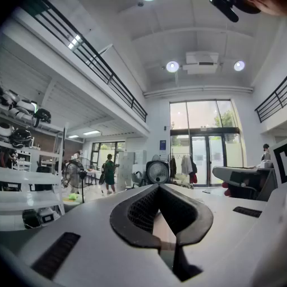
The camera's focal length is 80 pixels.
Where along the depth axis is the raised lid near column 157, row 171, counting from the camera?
Roughly 0.83m from the viewpoint.
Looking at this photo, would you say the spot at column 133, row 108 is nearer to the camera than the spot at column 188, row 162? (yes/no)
No
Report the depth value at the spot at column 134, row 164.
Its depth is about 3.68m.
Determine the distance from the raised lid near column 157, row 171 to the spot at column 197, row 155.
Approximately 3.29m.
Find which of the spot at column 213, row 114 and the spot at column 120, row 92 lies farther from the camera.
The spot at column 213, row 114 is farther.
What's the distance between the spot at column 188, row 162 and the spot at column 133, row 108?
It's about 3.06m.
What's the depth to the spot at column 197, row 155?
Depth: 3.27m.
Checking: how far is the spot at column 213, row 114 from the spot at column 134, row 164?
About 4.50m, straight-line.
